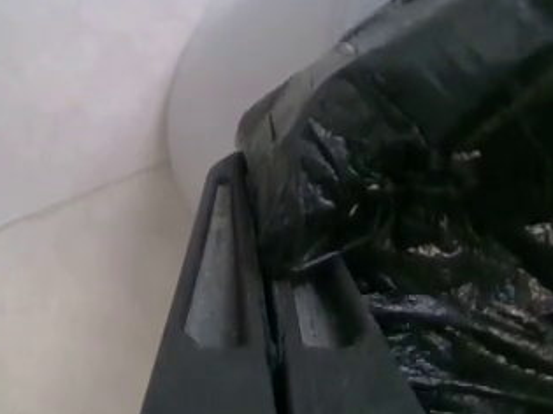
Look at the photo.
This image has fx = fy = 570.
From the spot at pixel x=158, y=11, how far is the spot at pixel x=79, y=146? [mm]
The distance is about 94mm.

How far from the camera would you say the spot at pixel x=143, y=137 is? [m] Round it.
About 0.34m from the camera.

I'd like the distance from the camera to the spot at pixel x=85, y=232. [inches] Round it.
It's 13in away.

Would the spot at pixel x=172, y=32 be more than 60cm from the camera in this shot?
No

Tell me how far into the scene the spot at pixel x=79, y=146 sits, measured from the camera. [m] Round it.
It's about 0.33m away.

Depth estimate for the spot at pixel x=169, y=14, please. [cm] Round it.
That's 34cm.

